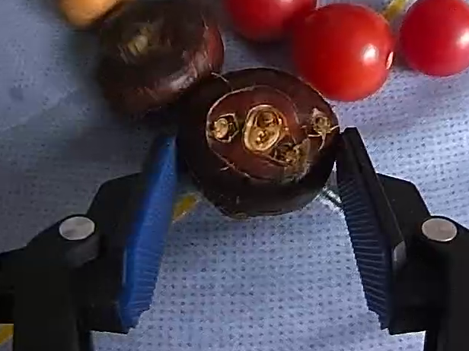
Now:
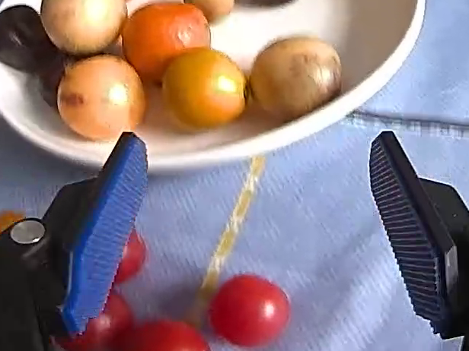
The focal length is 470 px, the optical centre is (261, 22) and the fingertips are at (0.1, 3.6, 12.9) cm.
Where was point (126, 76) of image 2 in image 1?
out of view
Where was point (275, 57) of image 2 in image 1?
out of view
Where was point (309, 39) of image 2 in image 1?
out of view
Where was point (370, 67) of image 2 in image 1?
out of view
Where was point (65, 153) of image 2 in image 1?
out of view
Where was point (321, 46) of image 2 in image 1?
out of view
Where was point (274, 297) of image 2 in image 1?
out of view
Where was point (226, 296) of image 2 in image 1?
[425, 11]
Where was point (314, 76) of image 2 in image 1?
out of view
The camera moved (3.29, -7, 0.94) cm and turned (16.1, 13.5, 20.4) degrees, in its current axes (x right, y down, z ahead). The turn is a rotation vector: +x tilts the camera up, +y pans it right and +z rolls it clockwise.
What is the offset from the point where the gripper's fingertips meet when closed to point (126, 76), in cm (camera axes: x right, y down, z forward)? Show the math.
Same point in image 1: out of view, so can't triangulate
Estimated depth ≈ 20.2 cm
Right of the camera ≈ -6.0 cm
Down from the camera ≈ 2.4 cm
From the fingertips = (right, down, depth) - fingertips = (-6.0, 2.4, 20.2) - (0.1, 3.6, 12.9) = (-6.1, -1.2, 7.3) cm
Between the fingers? no
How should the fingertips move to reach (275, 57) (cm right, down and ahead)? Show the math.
Same point in image 1: out of view, so can't triangulate
Estimated depth ≈ 19.9 cm
Right of the camera = (x - centre x) * depth / focal length = (275 - 261) * 19.9 / 470 = 0.6 cm
Down from the camera = (y - centre y) * depth / focal length = (57 - 22) * 19.9 / 470 = 1.5 cm
From the fingertips = (right, down, depth) - fingertips = (0.6, 1.5, 19.9) - (0.1, 3.6, 12.9) = (0.5, -2.1, 7.0) cm
Between the fingers? no
